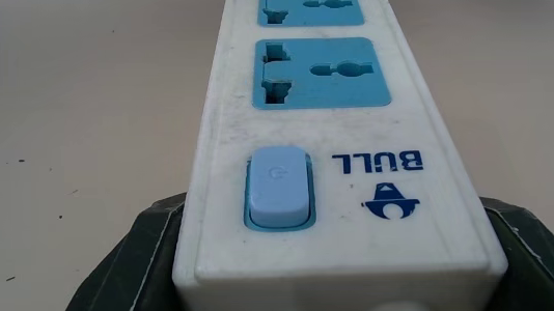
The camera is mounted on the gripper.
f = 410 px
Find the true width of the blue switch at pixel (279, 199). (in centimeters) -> Somewhere near 1.0 cm.
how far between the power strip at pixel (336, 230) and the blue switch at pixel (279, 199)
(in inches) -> The distance is about 0.4 in.
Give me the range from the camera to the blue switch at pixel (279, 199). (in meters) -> The blue switch at pixel (279, 199) sits about 0.069 m away.
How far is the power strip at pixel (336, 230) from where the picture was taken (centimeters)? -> Maybe 6.9 cm.
